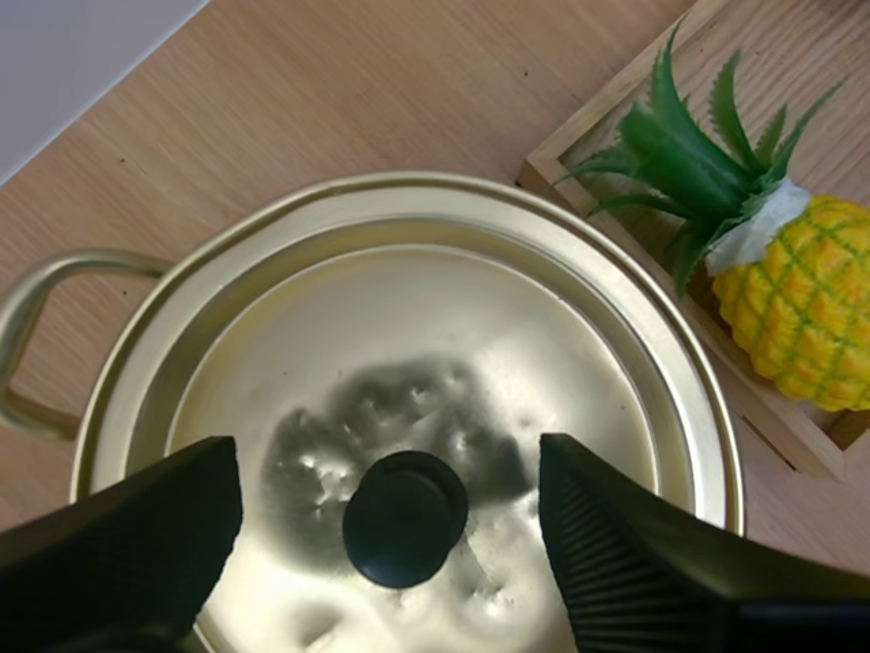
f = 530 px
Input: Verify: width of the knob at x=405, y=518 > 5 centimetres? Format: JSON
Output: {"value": false}
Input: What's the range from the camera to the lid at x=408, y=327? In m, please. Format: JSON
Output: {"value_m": 0.140}
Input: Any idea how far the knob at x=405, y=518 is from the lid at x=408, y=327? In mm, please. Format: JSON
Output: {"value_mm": 50}
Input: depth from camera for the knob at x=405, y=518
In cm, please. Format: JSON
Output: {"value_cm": 10.8}
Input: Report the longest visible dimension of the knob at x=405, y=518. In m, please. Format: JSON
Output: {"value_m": 0.033}
